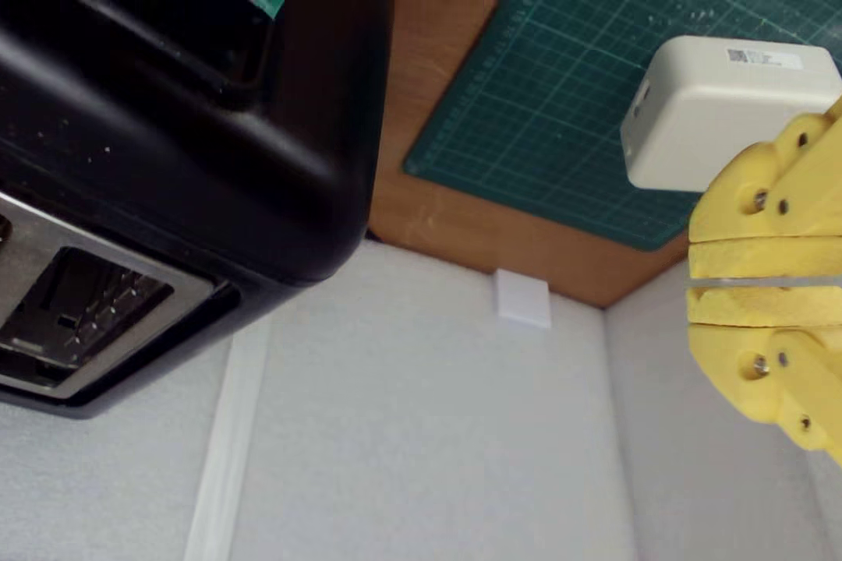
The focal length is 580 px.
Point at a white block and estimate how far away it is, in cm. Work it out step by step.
Location: (521, 291)
Edges: (496, 291), (549, 305)
Size in the image = √((549 - 496)² + (305 - 291)²) = 55 px
Physical size ≈ 7.6 cm
Depth = focal length × physical size / size in the image = 580 × 7.6 / 55 = 80.1 cm
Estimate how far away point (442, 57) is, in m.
0.51
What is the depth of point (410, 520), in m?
0.59
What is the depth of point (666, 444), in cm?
66.5
